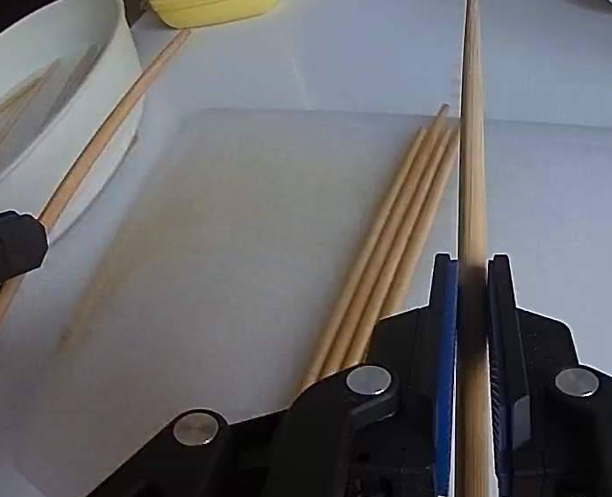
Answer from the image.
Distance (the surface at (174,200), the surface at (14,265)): 17.2 centimeters
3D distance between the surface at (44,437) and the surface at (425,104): 30.3 centimeters
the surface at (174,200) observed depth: 33.4 centimeters
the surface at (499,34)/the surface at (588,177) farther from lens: the surface at (499,34)
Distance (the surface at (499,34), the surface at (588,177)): 15.5 centimeters
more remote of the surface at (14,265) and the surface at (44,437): the surface at (44,437)
